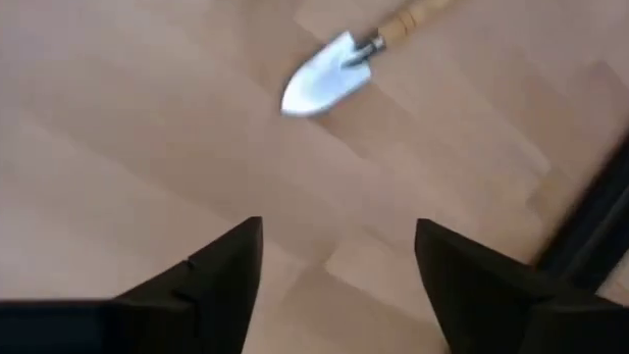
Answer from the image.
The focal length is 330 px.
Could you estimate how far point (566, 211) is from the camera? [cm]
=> 32.3 cm.
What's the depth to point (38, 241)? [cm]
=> 21.2 cm.
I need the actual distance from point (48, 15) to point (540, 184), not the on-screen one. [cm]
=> 39.4 cm.
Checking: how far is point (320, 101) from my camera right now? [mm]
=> 231 mm.
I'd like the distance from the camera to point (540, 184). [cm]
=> 30.6 cm.
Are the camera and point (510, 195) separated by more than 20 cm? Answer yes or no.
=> Yes.
